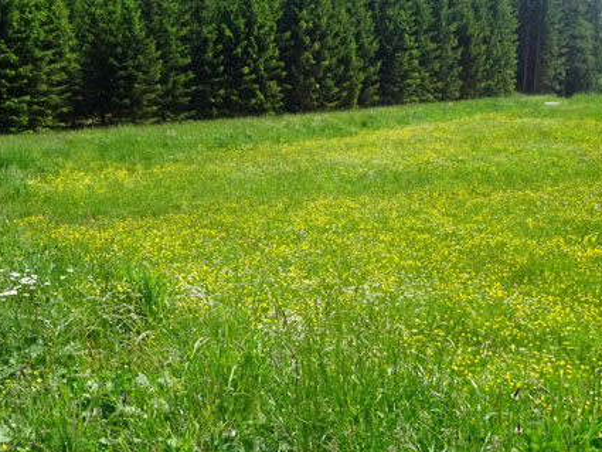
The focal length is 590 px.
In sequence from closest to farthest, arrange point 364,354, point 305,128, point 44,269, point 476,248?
point 364,354 < point 44,269 < point 476,248 < point 305,128

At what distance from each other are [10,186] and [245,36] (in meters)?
43.9

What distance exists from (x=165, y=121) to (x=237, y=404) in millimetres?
53285

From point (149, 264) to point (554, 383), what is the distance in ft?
20.3

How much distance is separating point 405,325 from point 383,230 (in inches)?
238

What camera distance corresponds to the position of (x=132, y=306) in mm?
6321

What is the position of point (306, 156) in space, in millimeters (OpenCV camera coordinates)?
(285, -2866, 24920)

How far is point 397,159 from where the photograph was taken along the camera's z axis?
23.0m

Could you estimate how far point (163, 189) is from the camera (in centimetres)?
1780

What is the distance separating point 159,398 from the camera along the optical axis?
4027 mm

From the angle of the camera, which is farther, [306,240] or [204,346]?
[306,240]

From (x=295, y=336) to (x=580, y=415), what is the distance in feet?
6.88

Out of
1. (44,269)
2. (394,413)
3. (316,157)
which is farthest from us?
(316,157)

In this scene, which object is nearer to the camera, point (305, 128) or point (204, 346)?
point (204, 346)

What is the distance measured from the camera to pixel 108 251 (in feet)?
30.6

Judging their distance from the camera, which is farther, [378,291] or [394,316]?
[378,291]

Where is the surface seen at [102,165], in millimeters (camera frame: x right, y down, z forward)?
(-7264, -2213, 22506)

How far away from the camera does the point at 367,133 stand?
3376 centimetres

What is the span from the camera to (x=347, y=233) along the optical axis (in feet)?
39.8

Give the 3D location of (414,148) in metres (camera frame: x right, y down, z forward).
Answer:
(5.05, -3.42, 26.17)

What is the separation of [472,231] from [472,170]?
8166 millimetres

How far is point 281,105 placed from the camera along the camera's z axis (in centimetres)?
5938

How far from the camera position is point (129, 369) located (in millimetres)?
4746
